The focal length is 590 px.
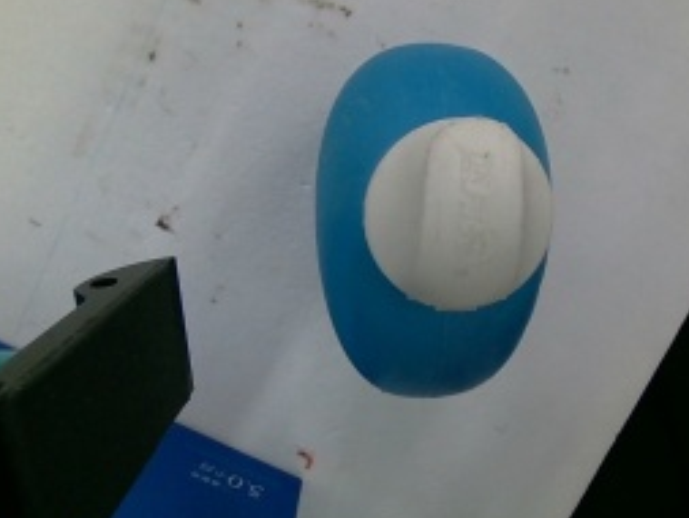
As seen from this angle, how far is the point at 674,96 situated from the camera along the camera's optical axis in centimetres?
27.5

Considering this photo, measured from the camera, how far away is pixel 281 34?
0.907 ft

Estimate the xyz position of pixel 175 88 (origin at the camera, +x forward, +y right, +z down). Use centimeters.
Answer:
(28.1, -7.6, -7.8)

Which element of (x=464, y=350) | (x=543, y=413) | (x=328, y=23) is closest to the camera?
(x=464, y=350)

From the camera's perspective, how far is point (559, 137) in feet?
0.92

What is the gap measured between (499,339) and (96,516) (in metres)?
0.08

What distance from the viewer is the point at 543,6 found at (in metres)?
0.27

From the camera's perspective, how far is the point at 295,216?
0.946ft

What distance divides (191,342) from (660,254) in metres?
0.24

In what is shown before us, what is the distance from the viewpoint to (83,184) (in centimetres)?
28.8

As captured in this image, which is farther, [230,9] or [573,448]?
[573,448]

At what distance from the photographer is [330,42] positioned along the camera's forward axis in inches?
10.88

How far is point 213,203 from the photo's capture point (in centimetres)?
28.8

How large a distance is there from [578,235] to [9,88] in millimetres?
274

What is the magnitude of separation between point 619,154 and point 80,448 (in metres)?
0.28

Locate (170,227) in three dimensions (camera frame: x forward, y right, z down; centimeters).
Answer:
(29.0, -8.1, -1.5)

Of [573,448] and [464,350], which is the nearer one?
[464,350]

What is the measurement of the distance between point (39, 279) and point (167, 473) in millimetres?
111

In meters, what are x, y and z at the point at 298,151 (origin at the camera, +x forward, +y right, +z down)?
(0.284, -0.021, -0.051)

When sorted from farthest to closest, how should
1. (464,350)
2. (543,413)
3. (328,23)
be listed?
(543,413) > (328,23) > (464,350)

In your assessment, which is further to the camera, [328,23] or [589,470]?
[589,470]

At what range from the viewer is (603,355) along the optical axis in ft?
0.97
